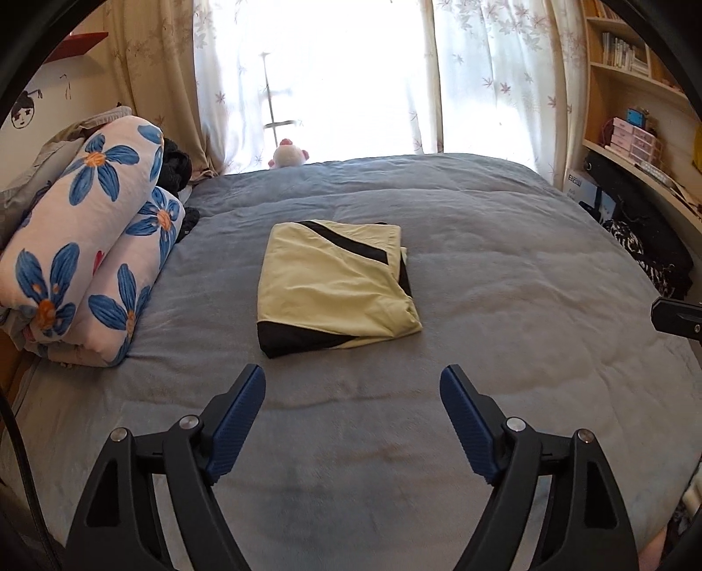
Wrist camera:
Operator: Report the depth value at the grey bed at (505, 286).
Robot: 0.505 m
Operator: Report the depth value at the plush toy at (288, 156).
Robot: 1.133 m
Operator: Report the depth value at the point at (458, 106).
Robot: 0.912 m
